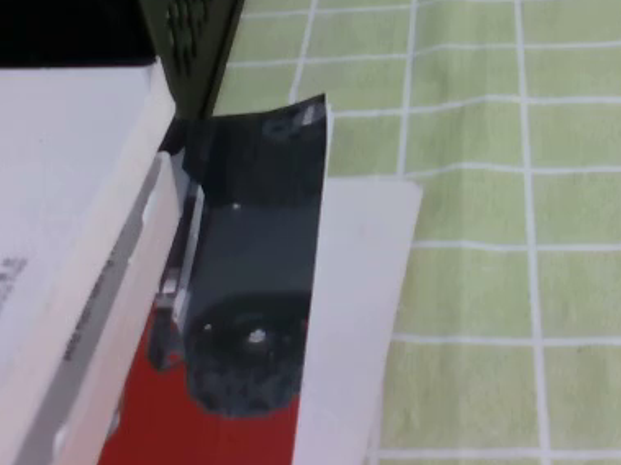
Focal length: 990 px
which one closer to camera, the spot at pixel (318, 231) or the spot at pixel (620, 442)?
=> spot at pixel (620, 442)
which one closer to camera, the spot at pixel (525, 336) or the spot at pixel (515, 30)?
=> spot at pixel (525, 336)
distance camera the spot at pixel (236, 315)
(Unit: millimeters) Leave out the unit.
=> 317
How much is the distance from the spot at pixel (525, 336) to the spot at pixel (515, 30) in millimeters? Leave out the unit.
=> 164
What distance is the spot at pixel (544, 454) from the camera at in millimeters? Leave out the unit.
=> 277
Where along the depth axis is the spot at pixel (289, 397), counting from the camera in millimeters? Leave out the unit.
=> 295
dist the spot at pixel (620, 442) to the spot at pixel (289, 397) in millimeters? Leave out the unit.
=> 95
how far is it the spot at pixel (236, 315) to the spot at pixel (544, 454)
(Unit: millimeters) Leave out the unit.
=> 103
